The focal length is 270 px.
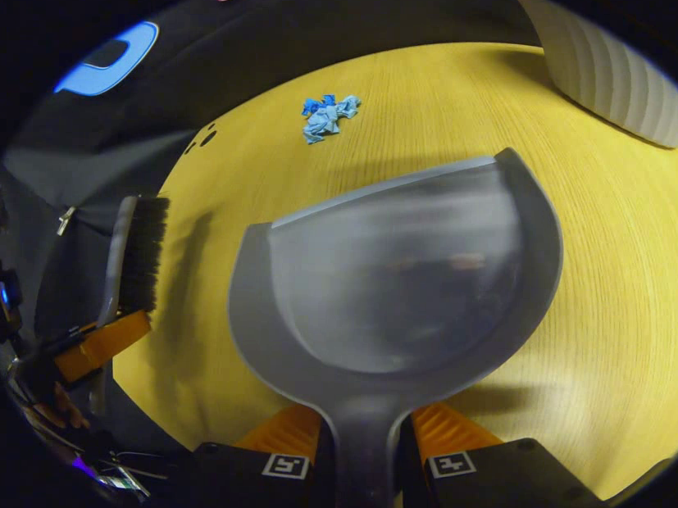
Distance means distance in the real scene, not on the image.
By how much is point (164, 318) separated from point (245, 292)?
219mm

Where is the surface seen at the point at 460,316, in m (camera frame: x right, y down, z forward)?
(0.070, 0.040, 0.136)

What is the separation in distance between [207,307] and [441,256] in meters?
0.237

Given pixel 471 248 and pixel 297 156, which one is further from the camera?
pixel 297 156

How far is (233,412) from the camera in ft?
0.595

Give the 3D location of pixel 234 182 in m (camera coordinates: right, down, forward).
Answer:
(-0.146, -0.115, 0.335)

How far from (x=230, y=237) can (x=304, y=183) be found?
0.354 ft

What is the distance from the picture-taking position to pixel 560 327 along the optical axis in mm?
99

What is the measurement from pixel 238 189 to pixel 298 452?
0.328m

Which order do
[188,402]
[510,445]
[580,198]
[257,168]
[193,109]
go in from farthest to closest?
[193,109] > [257,168] > [188,402] > [580,198] > [510,445]

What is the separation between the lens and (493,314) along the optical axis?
0.126 meters

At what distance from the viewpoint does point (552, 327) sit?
102mm

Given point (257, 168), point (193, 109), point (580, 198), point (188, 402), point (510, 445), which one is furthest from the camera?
point (193, 109)

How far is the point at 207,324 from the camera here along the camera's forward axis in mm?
243

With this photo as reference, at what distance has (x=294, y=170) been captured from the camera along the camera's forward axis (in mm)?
276

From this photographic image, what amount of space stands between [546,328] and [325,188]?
21.5 cm

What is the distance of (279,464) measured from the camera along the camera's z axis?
57mm

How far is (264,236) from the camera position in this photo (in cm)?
21.9

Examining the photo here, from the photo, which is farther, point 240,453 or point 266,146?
point 266,146

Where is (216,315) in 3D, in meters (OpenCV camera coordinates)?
(-0.125, 0.067, 0.240)

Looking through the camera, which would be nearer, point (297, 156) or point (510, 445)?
point (510, 445)

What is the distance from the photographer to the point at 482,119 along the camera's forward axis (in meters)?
0.190

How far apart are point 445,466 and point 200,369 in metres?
0.256
